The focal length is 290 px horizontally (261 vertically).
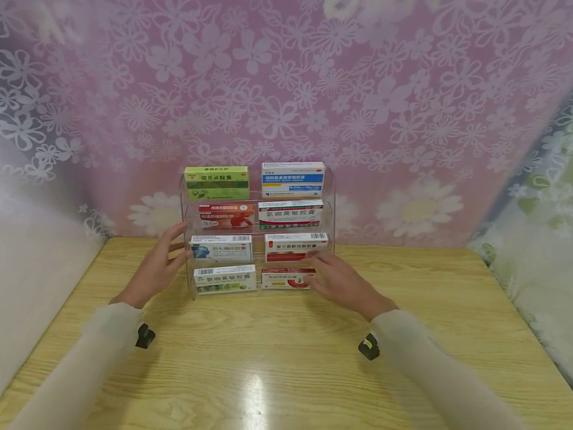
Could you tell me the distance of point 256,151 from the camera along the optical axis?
569mm

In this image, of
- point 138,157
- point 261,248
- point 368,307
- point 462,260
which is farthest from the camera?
point 462,260

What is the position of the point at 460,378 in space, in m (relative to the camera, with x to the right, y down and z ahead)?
(0.226, 0.237, 0.392)

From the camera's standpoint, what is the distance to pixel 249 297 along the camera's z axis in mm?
642

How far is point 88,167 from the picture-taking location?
0.594 meters

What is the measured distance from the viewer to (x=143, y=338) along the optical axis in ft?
1.489

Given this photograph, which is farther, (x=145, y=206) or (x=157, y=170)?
(x=145, y=206)

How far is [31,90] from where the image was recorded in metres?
0.446

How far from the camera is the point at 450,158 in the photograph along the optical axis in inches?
23.55

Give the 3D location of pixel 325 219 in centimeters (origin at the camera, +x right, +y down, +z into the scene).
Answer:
(8.6, 1.2, 65.6)

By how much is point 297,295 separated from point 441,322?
0.995 ft

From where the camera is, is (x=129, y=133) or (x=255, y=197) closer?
(x=129, y=133)

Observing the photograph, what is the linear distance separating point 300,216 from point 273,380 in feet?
1.121

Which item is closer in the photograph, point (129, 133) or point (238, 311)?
point (129, 133)

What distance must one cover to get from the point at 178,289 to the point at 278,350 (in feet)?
0.889

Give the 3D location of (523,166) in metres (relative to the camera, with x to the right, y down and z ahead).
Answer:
(0.482, -0.111, 0.622)

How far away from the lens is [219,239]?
0.578m

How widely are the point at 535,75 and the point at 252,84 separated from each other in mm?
454

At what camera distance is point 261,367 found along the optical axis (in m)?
0.530

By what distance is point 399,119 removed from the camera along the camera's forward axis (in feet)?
1.762

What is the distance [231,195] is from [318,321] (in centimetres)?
34.1

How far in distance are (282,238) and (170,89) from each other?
361 mm

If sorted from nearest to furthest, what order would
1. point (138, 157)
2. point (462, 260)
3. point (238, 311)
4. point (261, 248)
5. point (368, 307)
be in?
point (368, 307) < point (138, 157) < point (238, 311) < point (261, 248) < point (462, 260)
